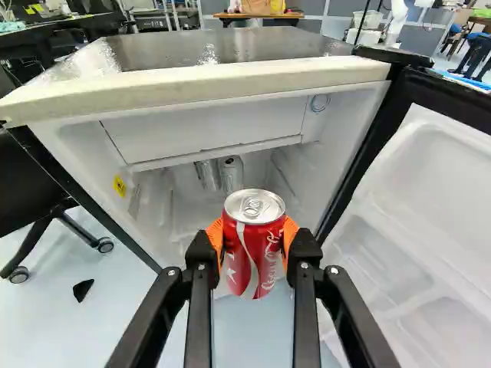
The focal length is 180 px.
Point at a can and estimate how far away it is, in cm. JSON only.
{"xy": [255, 250], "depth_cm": 15.4}
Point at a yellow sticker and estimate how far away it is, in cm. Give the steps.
Position in the image: (120, 185)
Edges: (113, 178), (125, 194)
Span in the image = √((125 - 113)² + (194 - 178)²) = 20 px
Actual span ≈ 3.1 cm
Depth = focal length · actual span / span in the image = 180 · 3.1 / 20 = 27.9 cm
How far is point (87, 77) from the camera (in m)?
0.19
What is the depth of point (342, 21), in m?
2.45
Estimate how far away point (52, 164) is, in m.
0.20
